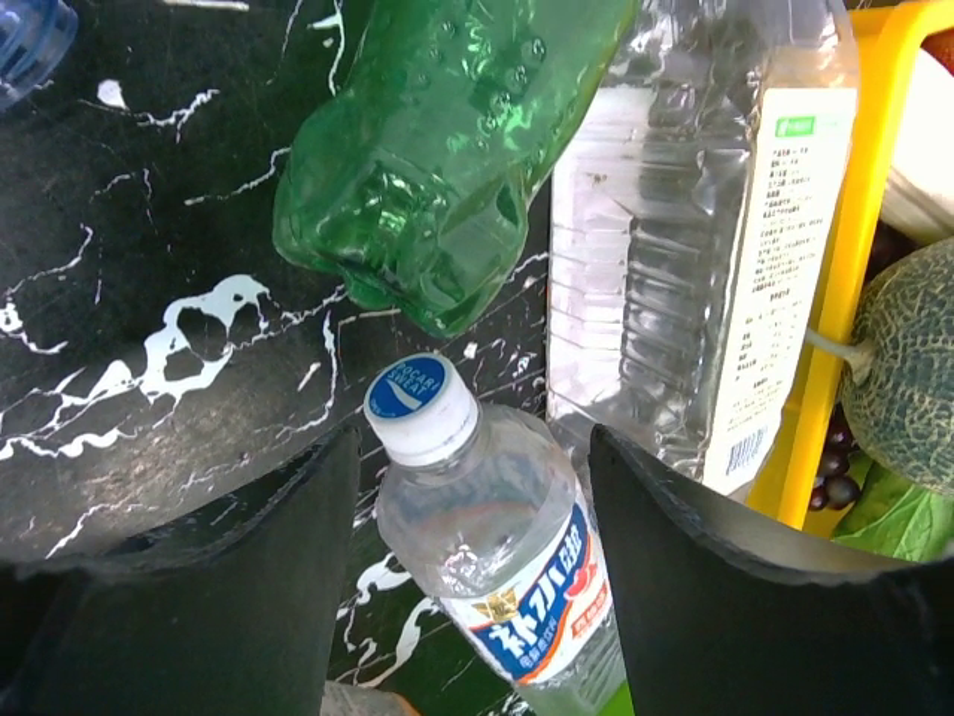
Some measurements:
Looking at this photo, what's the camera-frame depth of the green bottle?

I'd say 12.3 cm.

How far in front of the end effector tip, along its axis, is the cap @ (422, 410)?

1.3 cm more.

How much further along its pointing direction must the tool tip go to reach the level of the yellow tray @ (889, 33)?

Roughly 15.3 cm.

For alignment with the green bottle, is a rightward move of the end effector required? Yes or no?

No.

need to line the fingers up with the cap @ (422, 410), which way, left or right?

Should be left.

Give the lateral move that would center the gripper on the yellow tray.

Roughly 15.5 cm to the right for the yellow tray.

